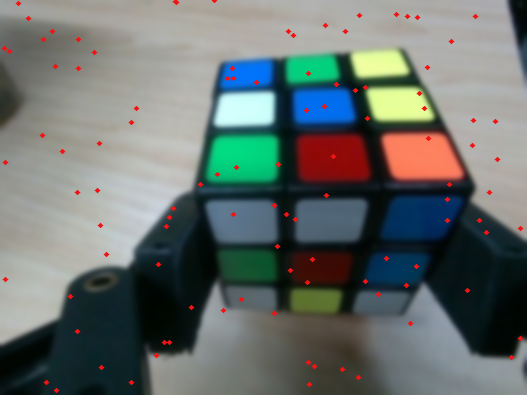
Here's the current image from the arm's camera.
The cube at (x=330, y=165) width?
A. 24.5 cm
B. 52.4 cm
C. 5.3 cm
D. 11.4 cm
C
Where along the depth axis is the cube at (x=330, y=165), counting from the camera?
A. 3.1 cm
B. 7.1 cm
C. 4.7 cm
B
